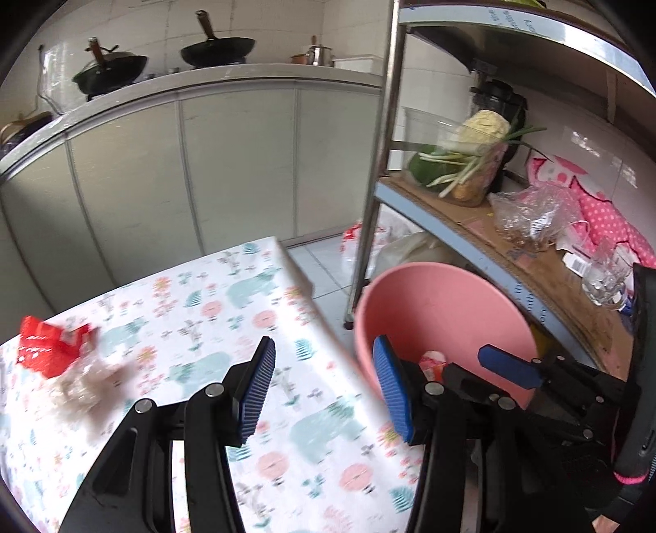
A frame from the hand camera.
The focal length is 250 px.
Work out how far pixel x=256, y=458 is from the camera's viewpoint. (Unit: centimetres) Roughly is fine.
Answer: It's 15cm away.
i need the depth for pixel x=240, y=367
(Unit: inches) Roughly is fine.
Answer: Pixel x=240, y=367 sits about 4in away.
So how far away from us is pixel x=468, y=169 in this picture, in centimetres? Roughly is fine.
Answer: Close to 36cm.
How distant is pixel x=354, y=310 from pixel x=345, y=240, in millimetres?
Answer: My estimate is 300mm.
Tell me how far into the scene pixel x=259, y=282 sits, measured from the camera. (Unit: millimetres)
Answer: Close to 278mm.
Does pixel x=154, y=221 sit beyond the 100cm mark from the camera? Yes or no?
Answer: no
